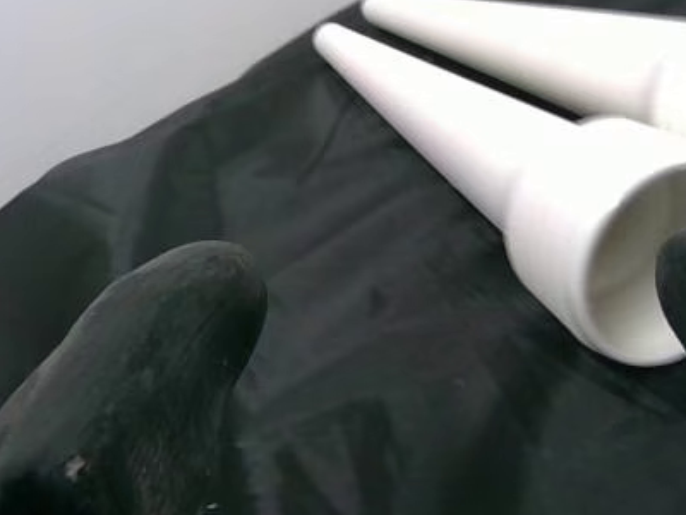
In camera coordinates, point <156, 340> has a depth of 73 mm.
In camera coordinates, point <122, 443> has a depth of 67 mm.
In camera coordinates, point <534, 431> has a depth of 164 mm.
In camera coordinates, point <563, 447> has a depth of 158 mm.
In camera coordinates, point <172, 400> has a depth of 72 mm.
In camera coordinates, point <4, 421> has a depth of 67 mm.
